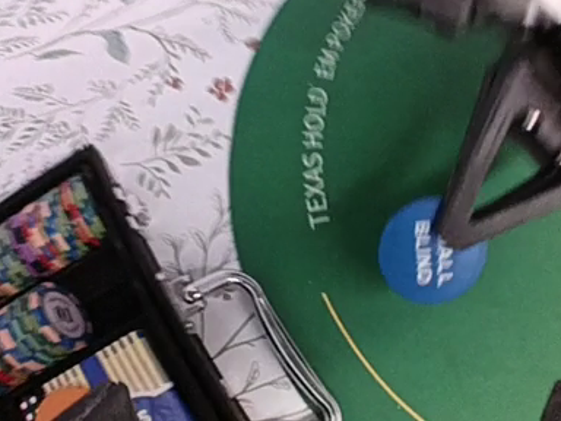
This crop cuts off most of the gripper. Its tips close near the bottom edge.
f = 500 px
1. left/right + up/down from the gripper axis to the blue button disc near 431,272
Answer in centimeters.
It's 4.0 centimeters right and 4.8 centimeters down.
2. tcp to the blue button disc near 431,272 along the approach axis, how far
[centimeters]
Around 11.0 centimeters forward.
